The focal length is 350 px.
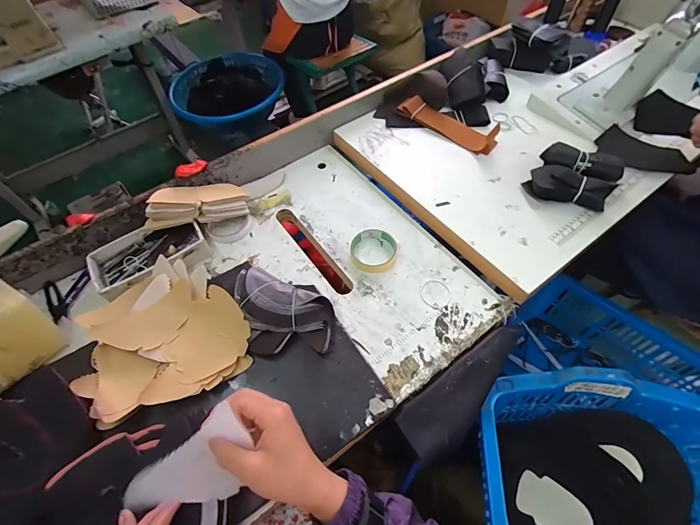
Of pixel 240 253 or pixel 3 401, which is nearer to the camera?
pixel 3 401

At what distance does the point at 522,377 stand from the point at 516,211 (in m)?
0.302

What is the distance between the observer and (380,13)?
6.372 feet

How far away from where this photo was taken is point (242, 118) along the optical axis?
6.107 feet

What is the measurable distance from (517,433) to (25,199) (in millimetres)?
2289

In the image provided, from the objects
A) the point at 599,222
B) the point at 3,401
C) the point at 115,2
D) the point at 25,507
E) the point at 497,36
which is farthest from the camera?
the point at 115,2

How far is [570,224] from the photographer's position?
0.621 meters

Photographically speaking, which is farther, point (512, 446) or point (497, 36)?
point (497, 36)

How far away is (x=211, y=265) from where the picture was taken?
648mm

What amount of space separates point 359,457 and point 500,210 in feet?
2.891

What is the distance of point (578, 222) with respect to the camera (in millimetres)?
623

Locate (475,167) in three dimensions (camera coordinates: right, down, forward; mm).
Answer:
(256, -195, 715)

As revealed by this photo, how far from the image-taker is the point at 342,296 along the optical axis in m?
0.597

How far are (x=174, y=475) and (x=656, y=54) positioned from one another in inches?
40.60

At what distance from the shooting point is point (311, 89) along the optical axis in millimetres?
2065

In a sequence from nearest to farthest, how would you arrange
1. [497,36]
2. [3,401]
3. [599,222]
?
1. [3,401]
2. [599,222]
3. [497,36]

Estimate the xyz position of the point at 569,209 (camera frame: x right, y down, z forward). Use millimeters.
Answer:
(403, -97, 640)

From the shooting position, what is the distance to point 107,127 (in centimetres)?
224.1

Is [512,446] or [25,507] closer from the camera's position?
[25,507]

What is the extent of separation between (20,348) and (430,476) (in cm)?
88.7

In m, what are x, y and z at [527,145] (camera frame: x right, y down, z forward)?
(0.378, -0.249, 0.743)

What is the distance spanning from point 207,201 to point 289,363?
1.107ft

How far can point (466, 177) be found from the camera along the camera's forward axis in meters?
0.701
